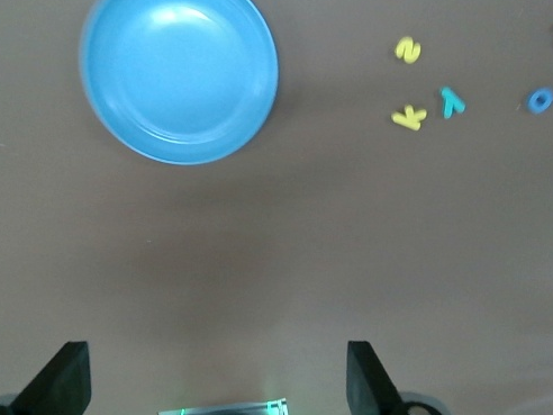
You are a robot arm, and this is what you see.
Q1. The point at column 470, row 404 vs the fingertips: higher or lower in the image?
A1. lower

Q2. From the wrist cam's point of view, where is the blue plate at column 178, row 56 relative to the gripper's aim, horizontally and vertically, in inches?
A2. 2.4 inches to the left, 6.7 inches up

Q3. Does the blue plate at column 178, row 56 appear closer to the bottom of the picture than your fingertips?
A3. no

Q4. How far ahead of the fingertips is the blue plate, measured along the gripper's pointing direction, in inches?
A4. 11.9 inches

